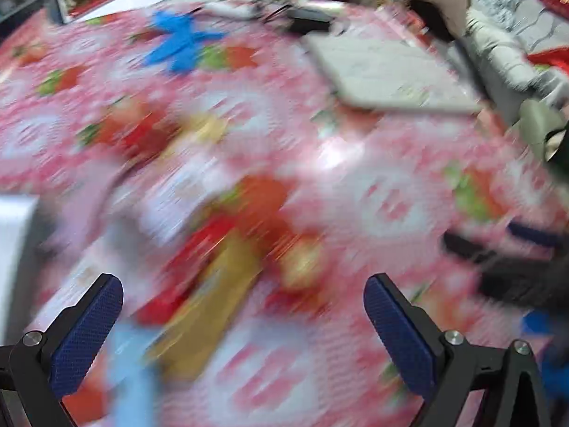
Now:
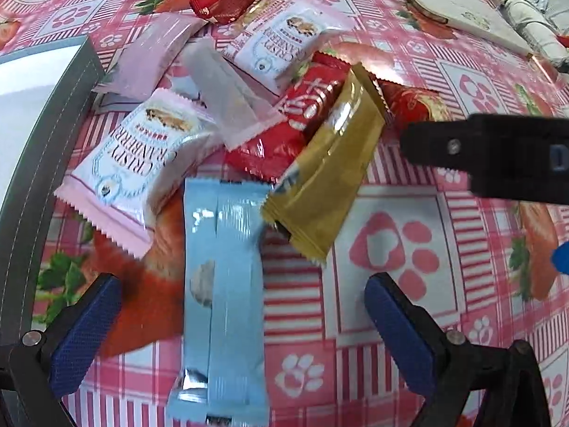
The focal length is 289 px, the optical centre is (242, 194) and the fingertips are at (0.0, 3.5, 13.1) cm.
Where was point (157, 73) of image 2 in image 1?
[87, 229]
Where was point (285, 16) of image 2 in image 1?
[174, 182]
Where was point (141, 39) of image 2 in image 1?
[78, 186]
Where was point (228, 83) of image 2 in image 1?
[132, 248]
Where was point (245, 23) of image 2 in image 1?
[149, 181]
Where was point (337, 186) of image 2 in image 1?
[202, 337]
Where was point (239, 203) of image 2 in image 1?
[141, 343]
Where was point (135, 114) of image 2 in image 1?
[73, 272]
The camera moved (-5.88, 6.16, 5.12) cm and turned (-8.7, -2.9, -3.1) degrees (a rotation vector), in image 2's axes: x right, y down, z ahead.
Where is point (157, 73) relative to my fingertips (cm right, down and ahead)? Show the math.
Same point in image 1: (87, 229)
Lens distortion: too large to triangulate
Estimated depth ≈ 15.1 cm
Right of the camera ≈ -4.9 cm
Down from the camera ≈ -7.0 cm
From the fingertips = (right, down, depth) - fingertips = (-4.9, -7.0, 15.1) - (0.0, 3.5, 13.1) = (-4.9, -10.5, 2.0) cm
Between the fingers? no
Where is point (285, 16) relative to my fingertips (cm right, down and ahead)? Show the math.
Same point in image 1: (174, 182)
Lens distortion: too large to triangulate
Estimated depth ≈ 14.7 cm
Right of the camera ≈ 2.5 cm
Down from the camera ≈ -10.6 cm
From the fingertips = (right, down, depth) - fingertips = (2.5, -10.6, 14.7) - (0.0, 3.5, 13.1) = (2.5, -14.1, 1.6) cm
Between the fingers? no
